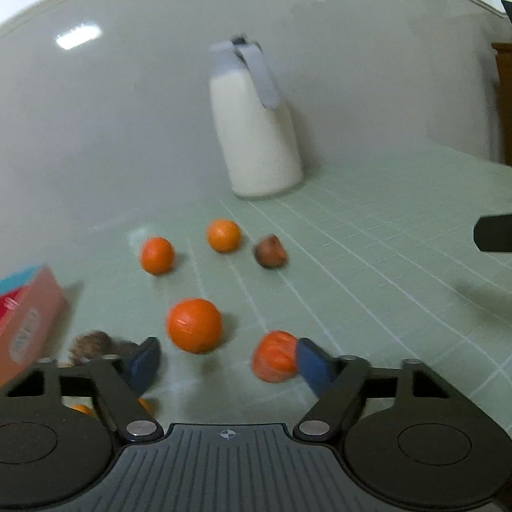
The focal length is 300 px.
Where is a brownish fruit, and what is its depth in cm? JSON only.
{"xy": [270, 251], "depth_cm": 26.1}
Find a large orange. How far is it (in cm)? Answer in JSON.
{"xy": [194, 325], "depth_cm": 18.9}
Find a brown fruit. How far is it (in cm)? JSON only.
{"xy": [91, 345], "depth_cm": 21.0}
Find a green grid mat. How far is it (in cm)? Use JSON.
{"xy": [366, 256], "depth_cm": 25.1}
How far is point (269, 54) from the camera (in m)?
0.445
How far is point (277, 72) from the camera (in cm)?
46.4
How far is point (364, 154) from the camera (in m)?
0.565
